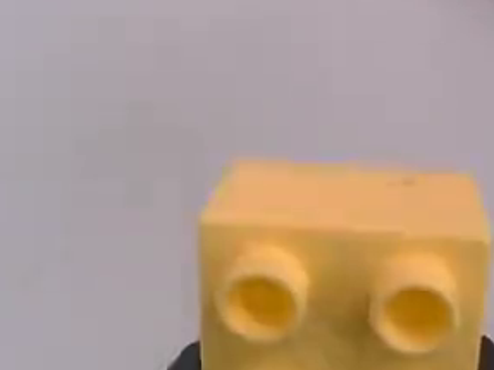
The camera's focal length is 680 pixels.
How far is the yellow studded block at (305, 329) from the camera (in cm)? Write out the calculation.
True size ≈ 3.1 cm
Edge pixels: (202, 323), (477, 341)
Size in the image = √((477 − 202)² + (341 − 323)²) = 276 px
Depth = focal length × true size / size in the image = 680 × 3.1 / 276 = 7.6 cm
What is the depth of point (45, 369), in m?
0.260
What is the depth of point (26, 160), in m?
0.314
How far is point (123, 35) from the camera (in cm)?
38.0
